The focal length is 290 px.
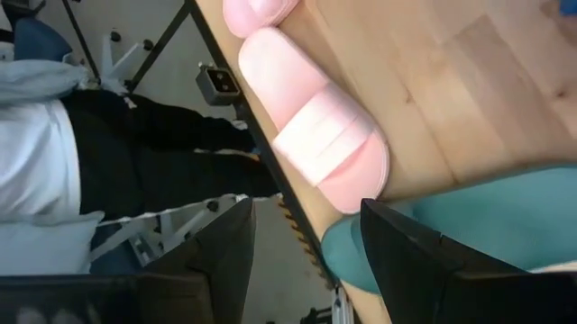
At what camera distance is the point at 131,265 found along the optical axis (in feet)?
4.107

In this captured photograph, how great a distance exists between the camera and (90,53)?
2226 mm

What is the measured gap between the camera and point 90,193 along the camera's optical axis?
1.948ft

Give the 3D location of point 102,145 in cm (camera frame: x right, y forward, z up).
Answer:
(-40.5, 63.6, 3.1)

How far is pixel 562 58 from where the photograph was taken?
0.236 m

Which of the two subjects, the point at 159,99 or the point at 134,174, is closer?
the point at 134,174

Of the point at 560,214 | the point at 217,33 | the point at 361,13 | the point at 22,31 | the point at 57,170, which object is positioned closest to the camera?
the point at 560,214

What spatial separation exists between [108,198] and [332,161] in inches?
21.33

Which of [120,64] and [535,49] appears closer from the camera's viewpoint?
[535,49]

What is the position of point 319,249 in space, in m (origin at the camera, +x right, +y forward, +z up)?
(0.042, 0.384, -0.118)

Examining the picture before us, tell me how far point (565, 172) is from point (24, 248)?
73.1 centimetres

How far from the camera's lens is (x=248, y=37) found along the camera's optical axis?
0.364 m

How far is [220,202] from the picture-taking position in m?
1.613

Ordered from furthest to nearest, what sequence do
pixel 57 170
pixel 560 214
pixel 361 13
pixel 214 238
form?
pixel 57 170, pixel 361 13, pixel 560 214, pixel 214 238

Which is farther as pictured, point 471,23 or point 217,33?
point 217,33

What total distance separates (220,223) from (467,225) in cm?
26.4

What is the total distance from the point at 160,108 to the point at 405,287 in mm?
975

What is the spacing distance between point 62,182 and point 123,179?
11.4cm

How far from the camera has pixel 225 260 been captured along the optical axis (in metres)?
0.070

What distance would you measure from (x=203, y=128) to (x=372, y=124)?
83.6 centimetres

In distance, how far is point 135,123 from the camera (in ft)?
2.509

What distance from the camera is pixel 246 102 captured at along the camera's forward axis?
412 millimetres

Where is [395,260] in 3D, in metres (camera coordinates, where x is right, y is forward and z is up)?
(0.029, 0.079, -0.027)
